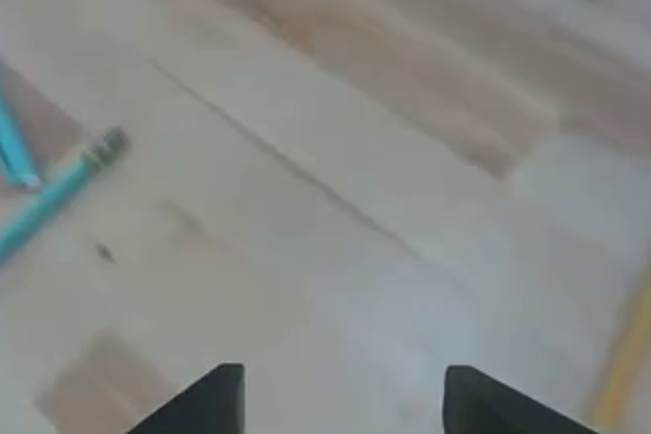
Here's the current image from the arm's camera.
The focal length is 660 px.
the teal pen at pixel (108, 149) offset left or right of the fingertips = left by 8.5cm
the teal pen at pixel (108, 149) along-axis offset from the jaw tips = 18.2cm
